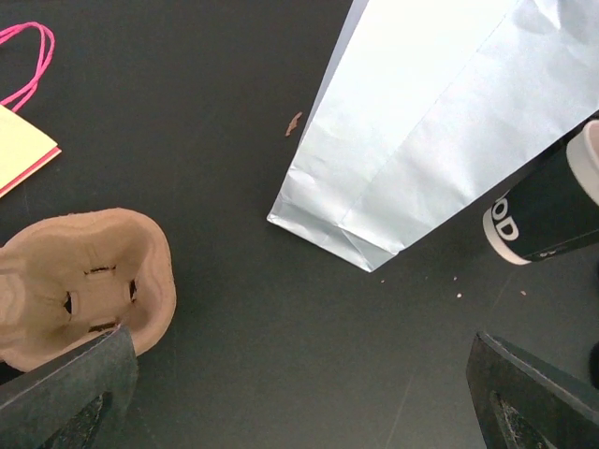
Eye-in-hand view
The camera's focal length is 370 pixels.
1. Distance between the cardboard cup carrier at pixel [85, 282] and pixel [396, 347] please
Use a full sentence.
The estimated distance from pixel [396, 347] to the cardboard cup carrier at pixel [85, 282] is 0.258 m.
2. Which sits further from the lens, the cardboard cup carrier at pixel [85, 282] or pixel [396, 347]? Use a full sentence.
Of pixel [396, 347] and the cardboard cup carrier at pixel [85, 282], the more distant from the viewpoint is pixel [396, 347].
3. Looking at this photo, what's the depth of pixel [318, 429]? Use a full sentence.
In this image, the depth of pixel [318, 429] is roughly 0.280 m.
4. how far away is pixel [299, 21] from the camera in this shot
Use a full sentence.
Pixel [299, 21] appears at a camera distance of 0.488 m.
5. Is the separation between pixel [110, 142] and the camera under 0.14 m?
no
